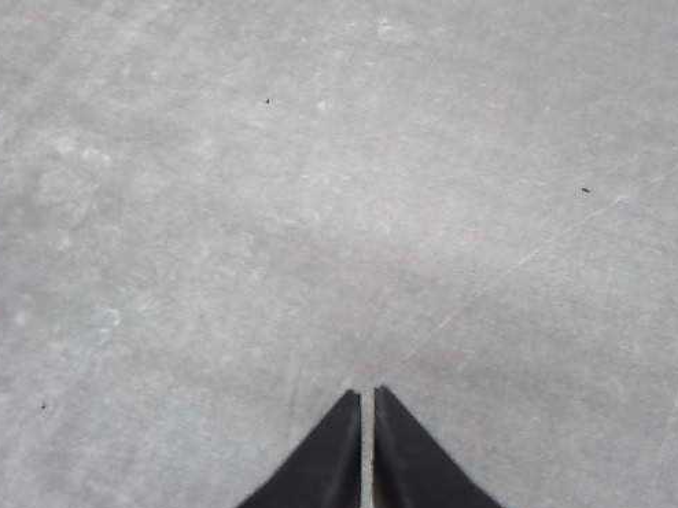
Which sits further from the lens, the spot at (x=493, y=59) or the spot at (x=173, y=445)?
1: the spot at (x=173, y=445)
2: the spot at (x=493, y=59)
2

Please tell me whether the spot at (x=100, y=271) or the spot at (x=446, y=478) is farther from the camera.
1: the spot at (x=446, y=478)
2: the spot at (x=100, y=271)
2

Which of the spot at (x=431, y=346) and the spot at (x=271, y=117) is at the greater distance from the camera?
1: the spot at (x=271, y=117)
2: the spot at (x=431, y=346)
1

